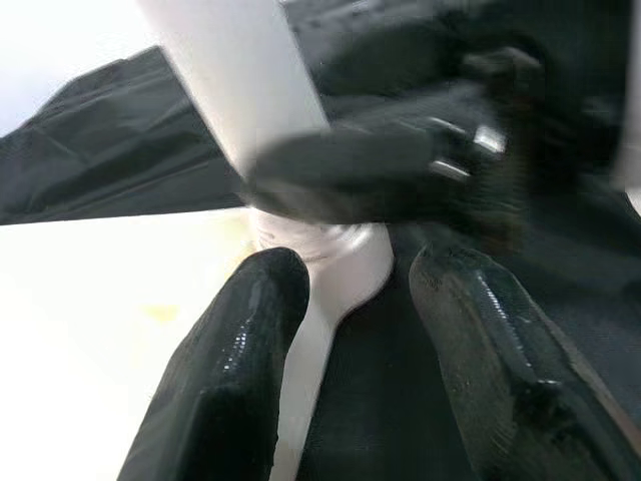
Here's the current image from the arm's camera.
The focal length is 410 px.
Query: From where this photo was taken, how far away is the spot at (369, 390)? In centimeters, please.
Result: ~14 cm.
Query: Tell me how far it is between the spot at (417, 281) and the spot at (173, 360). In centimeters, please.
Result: ~5 cm.
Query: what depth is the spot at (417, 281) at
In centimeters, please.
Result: ~9 cm.
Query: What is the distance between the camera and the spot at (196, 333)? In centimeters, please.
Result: ~7 cm.
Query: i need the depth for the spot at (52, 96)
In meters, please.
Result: ~0.53 m.
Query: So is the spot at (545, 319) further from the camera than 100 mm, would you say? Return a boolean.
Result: False
